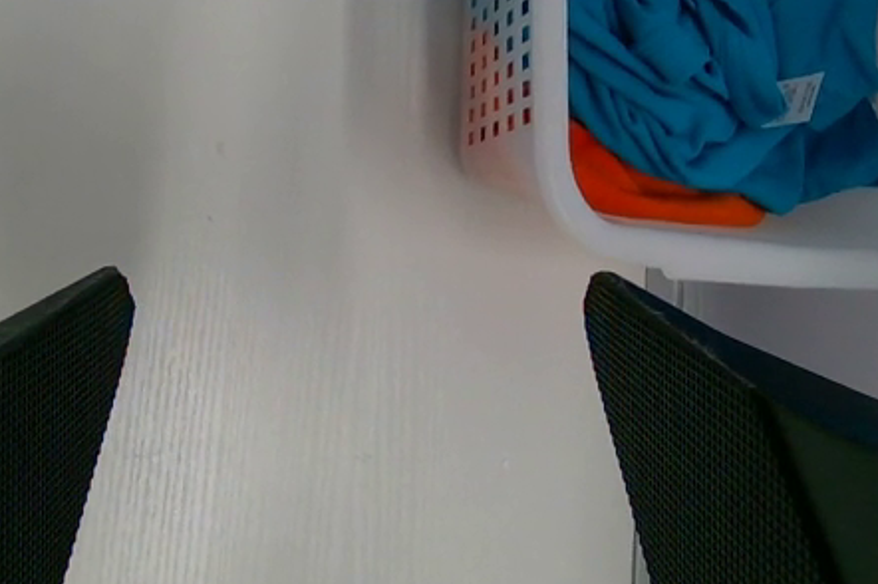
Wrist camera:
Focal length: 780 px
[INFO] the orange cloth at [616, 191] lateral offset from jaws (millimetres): right 101
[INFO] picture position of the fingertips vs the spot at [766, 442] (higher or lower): higher
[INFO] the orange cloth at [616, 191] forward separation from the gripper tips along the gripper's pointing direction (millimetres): 116
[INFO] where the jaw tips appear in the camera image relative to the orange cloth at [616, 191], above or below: below
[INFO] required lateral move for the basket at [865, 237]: right
